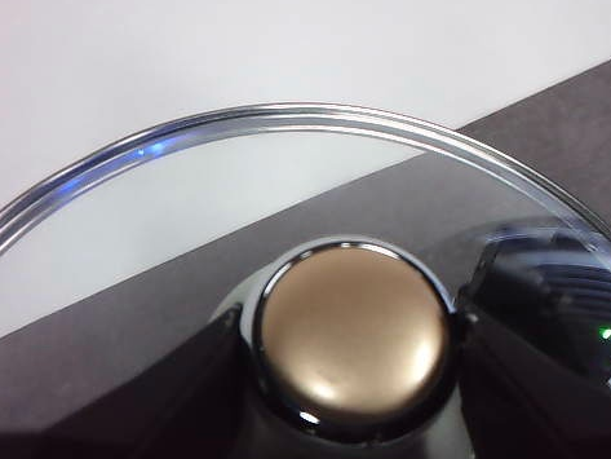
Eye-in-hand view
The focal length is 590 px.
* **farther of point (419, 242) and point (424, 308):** point (419, 242)
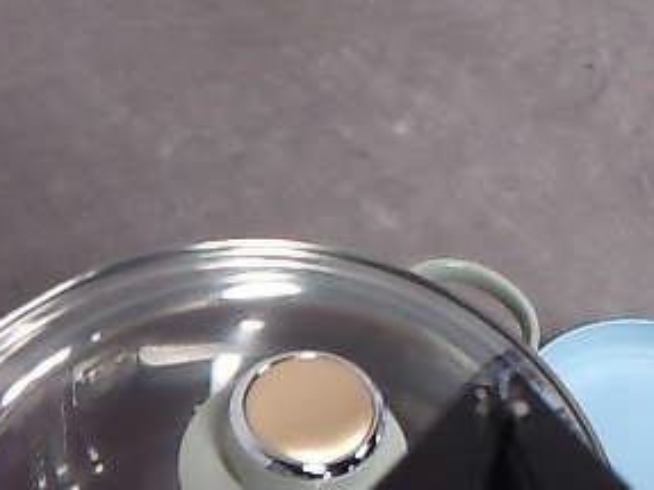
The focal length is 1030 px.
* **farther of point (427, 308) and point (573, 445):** point (427, 308)
